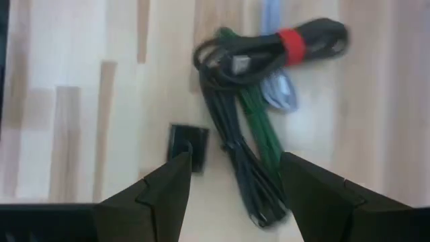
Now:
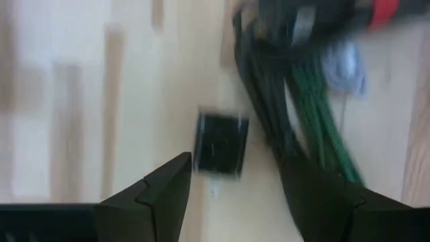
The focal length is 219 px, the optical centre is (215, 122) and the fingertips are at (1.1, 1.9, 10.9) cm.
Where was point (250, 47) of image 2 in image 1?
[205, 79]
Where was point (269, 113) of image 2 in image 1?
[223, 126]
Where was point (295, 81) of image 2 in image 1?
[244, 102]
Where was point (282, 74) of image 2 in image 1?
[233, 97]
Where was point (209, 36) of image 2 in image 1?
[181, 70]
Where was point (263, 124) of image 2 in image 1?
[219, 134]
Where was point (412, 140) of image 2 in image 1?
[334, 144]
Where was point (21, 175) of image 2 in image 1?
[23, 178]
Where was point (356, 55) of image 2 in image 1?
[286, 83]
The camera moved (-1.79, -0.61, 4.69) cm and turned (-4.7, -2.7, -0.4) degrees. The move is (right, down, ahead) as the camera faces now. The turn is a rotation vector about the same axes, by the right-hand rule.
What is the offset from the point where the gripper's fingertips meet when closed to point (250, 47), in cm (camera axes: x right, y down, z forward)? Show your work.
Same point in image 1: (205, 79)
Lens distortion: small
Without the rotation = (205, 79) rotated by (4.7, 2.7, 0.4) degrees = (216, 60)
Disparity in x = 216 - 250 = -34 px
Pixels from centre = 216 - 215 = 1 px
Depth = (focal length * move right - pixels from centre * move ahead) / disparity = (219 * (-1.79) - 1 * 4.69) / (-34) = (-392.01 - 4.69) / (-34) = -396.7 / (-34) = 11.7 cm
Right of the camera = (x - centre x) * depth / focal length = (250 - 215) * 11.7 / 219 = 1.9 cm
Down from the camera = (y - centre y) * depth / focal length = (47 - 122) * 11.7 / 219 = -4.0 cm
Offset = (right, down, depth) - fingertips = (1.9, -4.0, 11.7) - (1.1, 1.9, 10.9) = (0.8, -5.9, 0.8) cm
Between the fingers? no
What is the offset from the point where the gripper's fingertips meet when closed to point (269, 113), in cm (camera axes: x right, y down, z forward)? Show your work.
Same point in image 1: (223, 126)
Lens distortion: small
Without the rotation = (223, 126) rotated by (4.7, 2.7, 0.4) degrees = (233, 108)
Disparity in x = 233 - 269 = -36 px
Pixels from centre = 233 - 215 = 18 px
Depth = (focal length * move right - pixels from centre * move ahead) / disparity = (219 * (-1.79) - 18 * 4.69) / (-36) = (-392.01 - 84.42) / (-36) = -476.43 / (-36) = 13.2 cm
Right of the camera = (x - centre x) * depth / focal length = (269 - 215) * 13.2 / 219 = 3.3 cm
Down from the camera = (y - centre y) * depth / focal length = (113 - 122) * 13.2 / 219 = -0.5 cm
Offset = (right, down, depth) - fingertips = (3.3, -0.5, 13.2) - (1.1, 1.9, 10.9) = (2.2, -2.4, 2.3) cm
Between the fingers? no
